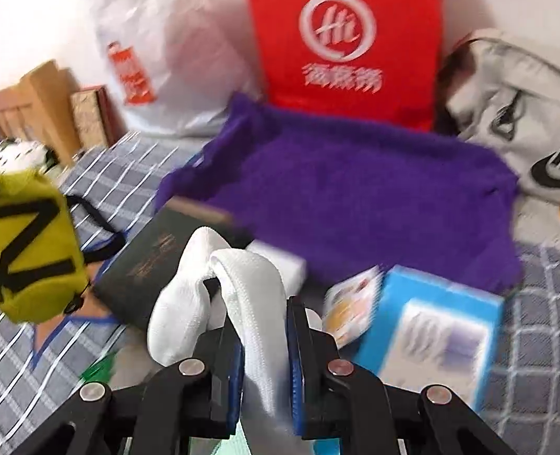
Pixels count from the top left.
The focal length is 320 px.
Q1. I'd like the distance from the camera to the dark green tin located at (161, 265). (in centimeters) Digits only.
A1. 23.7

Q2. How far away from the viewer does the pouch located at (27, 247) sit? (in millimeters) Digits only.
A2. 166

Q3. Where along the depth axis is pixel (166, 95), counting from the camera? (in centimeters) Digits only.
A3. 38.8

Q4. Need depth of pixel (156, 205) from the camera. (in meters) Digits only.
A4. 0.326

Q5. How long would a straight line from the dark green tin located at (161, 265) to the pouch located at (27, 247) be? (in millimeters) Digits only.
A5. 105

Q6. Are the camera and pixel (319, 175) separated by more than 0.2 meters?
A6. yes

